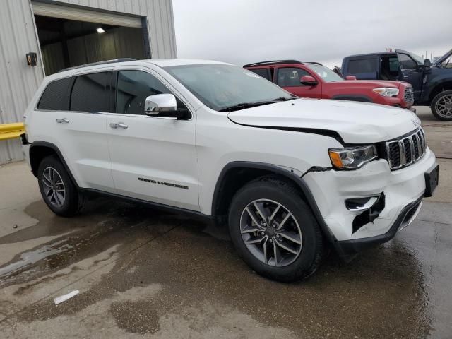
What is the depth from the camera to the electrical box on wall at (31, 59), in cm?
872.7
